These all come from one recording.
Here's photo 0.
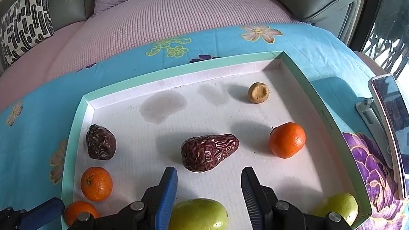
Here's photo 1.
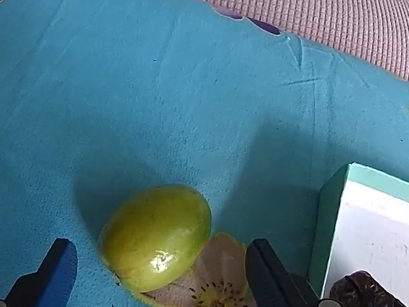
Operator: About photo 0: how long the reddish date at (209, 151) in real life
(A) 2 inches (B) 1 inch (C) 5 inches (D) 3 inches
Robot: A
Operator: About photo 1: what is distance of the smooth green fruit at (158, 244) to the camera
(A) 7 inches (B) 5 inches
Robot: B
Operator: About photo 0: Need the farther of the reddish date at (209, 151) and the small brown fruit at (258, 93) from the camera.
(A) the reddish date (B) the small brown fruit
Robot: B
